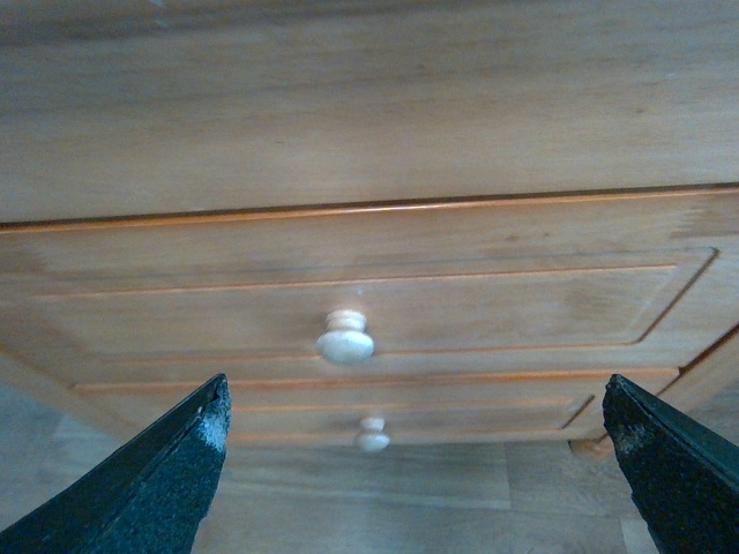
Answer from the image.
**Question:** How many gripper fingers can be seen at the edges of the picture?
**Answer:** Two

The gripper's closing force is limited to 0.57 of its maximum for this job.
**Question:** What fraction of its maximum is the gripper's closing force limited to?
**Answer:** 0.57

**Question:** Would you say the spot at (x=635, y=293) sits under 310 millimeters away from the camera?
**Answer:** Yes

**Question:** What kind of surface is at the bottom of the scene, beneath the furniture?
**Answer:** A greyish wood-look floor

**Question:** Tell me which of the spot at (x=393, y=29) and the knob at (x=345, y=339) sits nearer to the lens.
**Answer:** The spot at (x=393, y=29)

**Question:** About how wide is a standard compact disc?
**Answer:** A standard compact disc is about 12 centimetres across.

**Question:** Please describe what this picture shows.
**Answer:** Two dark gripper fingers reach in from the lower corners in front of a wooden piece of furniture with drawers and round pale knobs, above a greyish floor.

